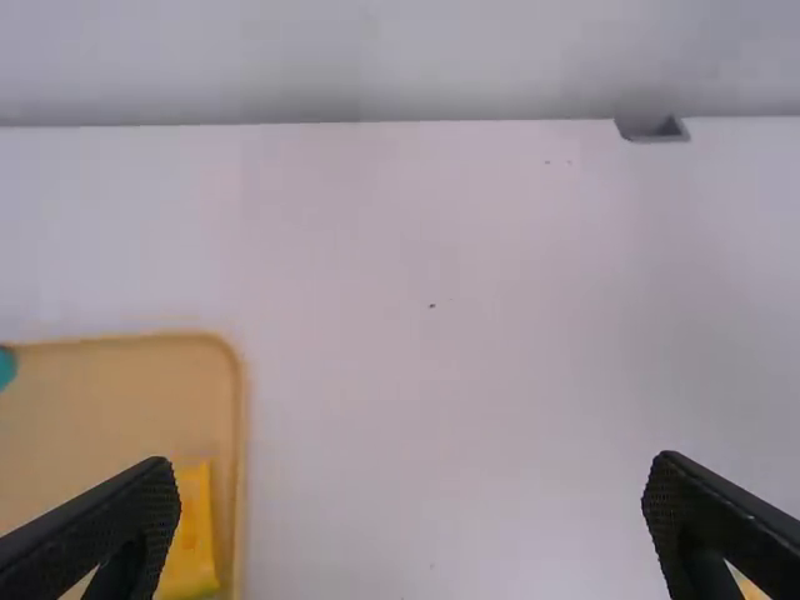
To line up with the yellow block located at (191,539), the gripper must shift left.
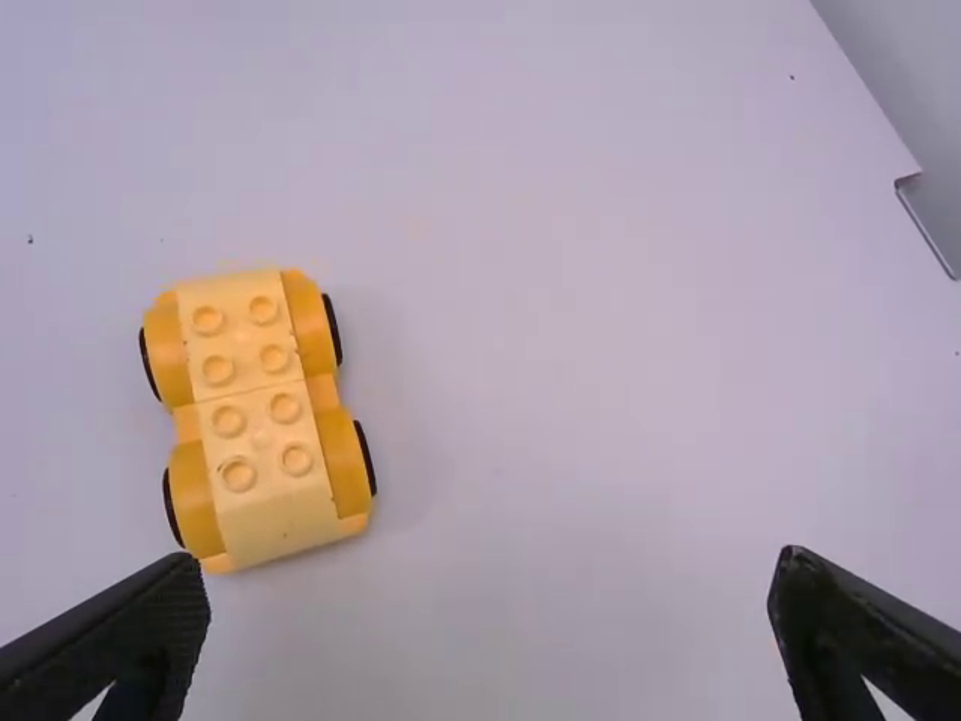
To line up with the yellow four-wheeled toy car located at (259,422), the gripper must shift left.
